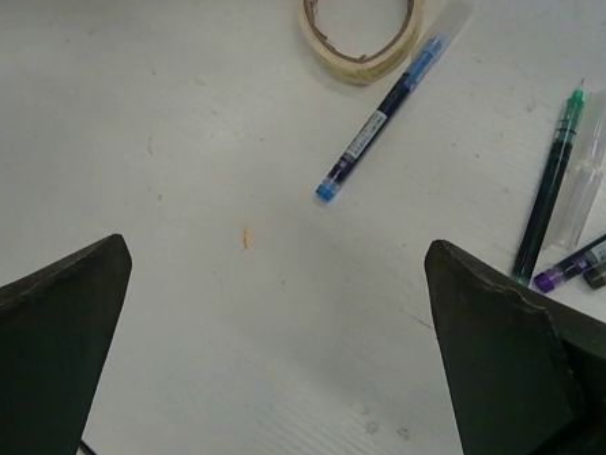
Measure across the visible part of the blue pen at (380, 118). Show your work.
Actual size ≈ 14.5 cm
Edges: (322, 202), (463, 1)
Apparent size = sqrt((463 - 322)^2 + (202 - 1)^2) = 246 px
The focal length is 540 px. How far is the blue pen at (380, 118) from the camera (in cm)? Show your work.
Depth = focal length * actual size / apparent size = 540 * 14.5 / 246 = 31.8 cm
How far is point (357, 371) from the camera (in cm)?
26.9
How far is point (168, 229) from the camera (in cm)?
32.0
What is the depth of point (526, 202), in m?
0.272
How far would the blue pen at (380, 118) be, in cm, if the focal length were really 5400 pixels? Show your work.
Depth = focal length * actual size / apparent size = 5400 * 14.5 / 246 = 318.3 cm
